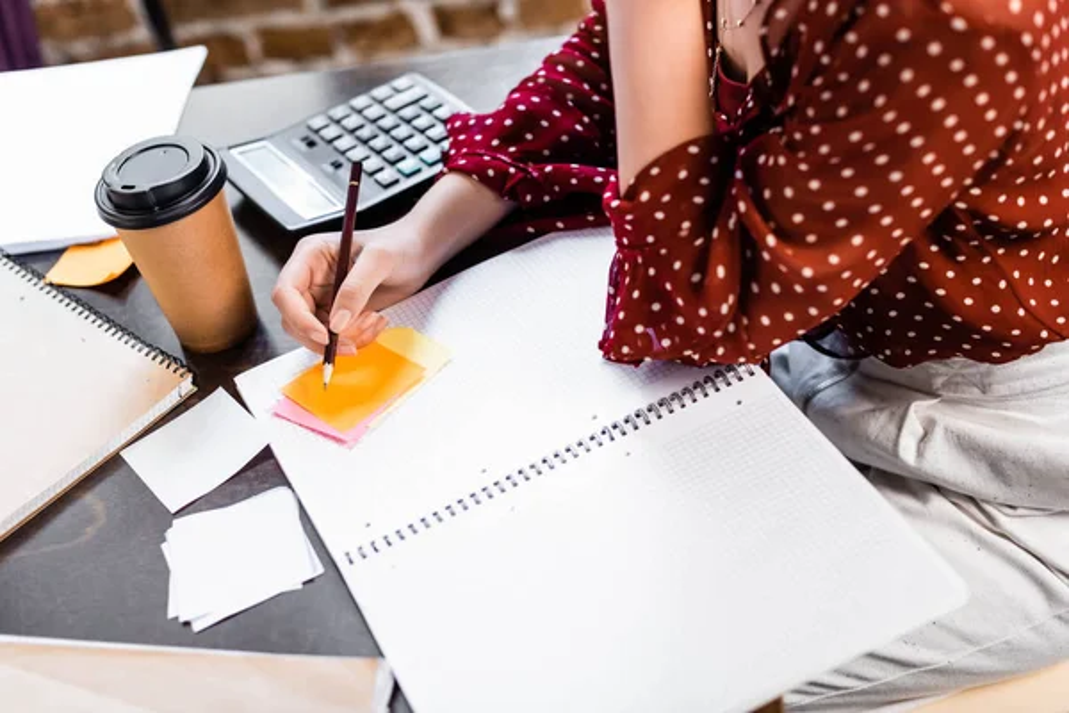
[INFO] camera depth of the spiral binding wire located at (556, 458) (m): 0.91
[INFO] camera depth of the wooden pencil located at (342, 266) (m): 1.00
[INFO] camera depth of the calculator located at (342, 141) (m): 1.12
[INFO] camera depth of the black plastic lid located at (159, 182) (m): 0.93
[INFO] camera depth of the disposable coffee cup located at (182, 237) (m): 0.95
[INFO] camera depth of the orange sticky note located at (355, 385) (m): 0.96
